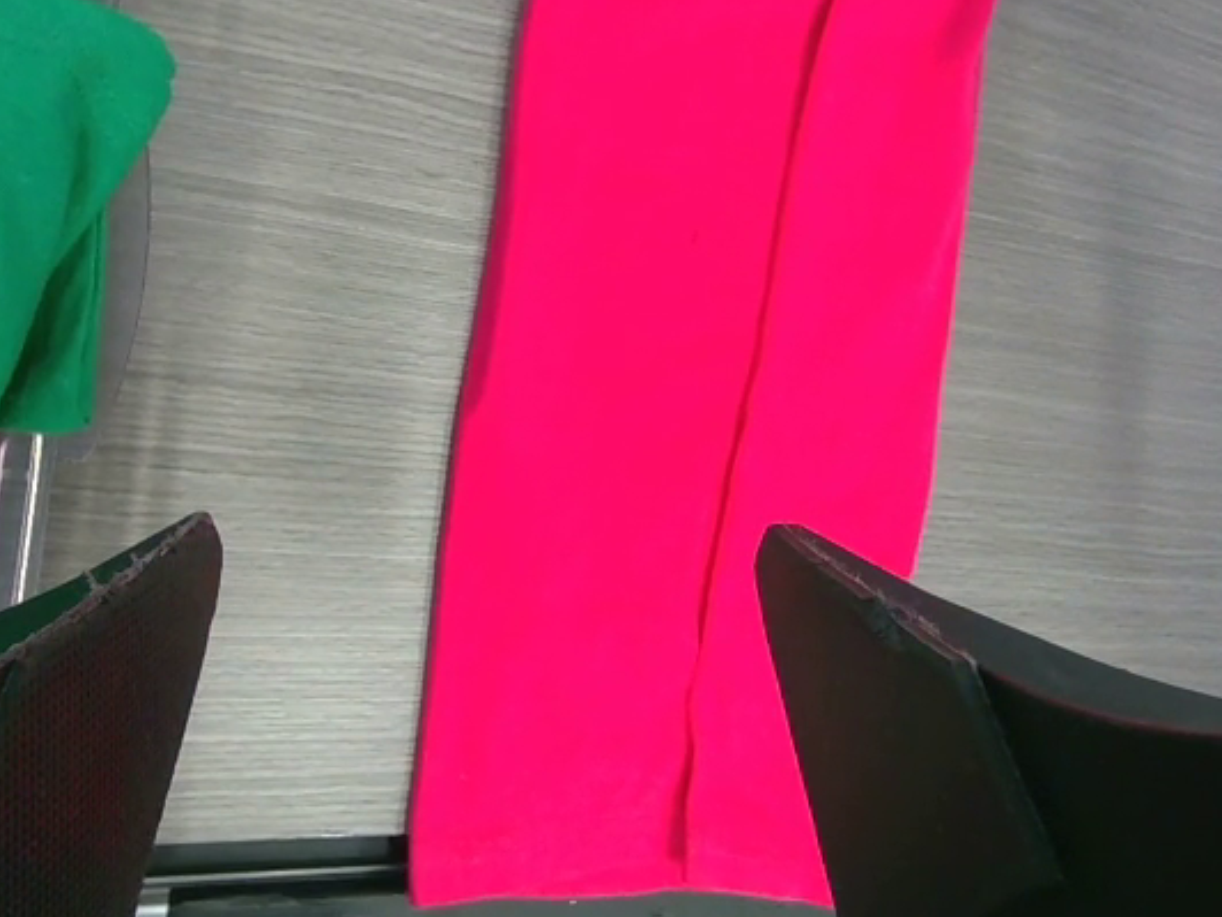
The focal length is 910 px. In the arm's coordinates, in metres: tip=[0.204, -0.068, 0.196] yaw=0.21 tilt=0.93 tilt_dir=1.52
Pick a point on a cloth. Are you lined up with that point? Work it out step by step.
Cloth: at (715, 306)
Going straight down, the gripper lands at: (334, 483)
Gap right in the image ~ 0.153 m
Gap up in the image ~ 0.070 m
Image right, in the arm's axes = (cos(yaw), sin(yaw)) = (cos(0.21), sin(0.21)) = (0.978, 0.208)
Image up, in the arm's axes = (-sin(yaw), cos(yaw)) = (-0.208, 0.978)
Move = gap right * image right + gap up * image up = 0.153 * (0.978, 0.208) + 0.070 * (-0.208, 0.978) = (0.135, 0.100) m
New position = tip + move = (0.204, -0.068) + (0.135, 0.100) = (0.339, 0.032) m
Distance to move = sqrt(0.135**2 + 0.100**2) = 0.168 m
Lined up (within 0.02 m)? 0.168 >= 0.02, so no
